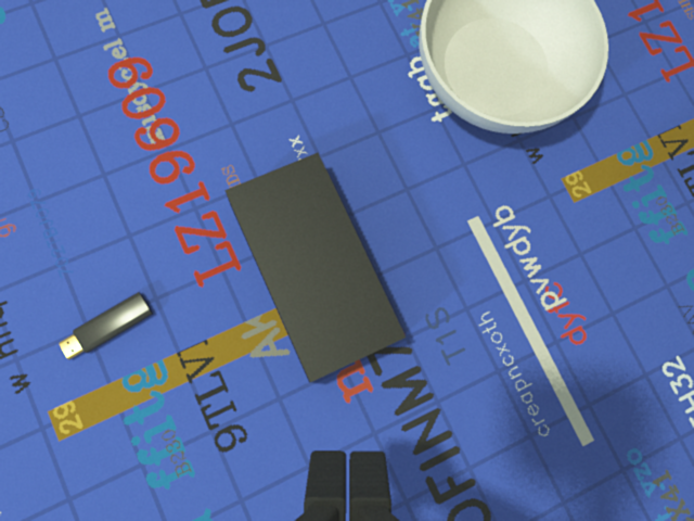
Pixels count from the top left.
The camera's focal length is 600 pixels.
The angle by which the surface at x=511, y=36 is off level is 0 degrees.
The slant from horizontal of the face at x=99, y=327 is 0 degrees.
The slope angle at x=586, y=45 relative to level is 69 degrees.
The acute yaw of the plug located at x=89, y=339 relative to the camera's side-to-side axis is 33 degrees.
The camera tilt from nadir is 12 degrees.
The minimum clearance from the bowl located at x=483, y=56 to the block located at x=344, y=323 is 2 inches.
